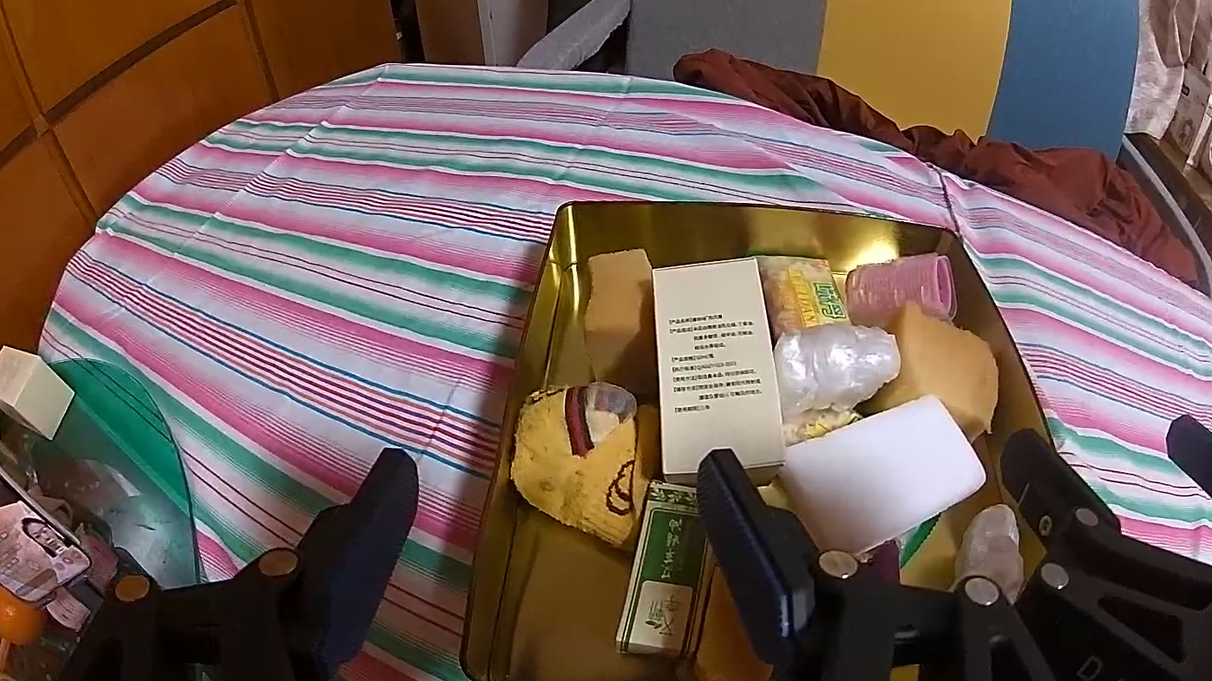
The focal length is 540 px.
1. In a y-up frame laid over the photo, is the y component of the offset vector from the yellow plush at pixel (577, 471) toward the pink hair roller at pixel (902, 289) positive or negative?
positive
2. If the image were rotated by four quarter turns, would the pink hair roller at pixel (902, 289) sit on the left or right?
right
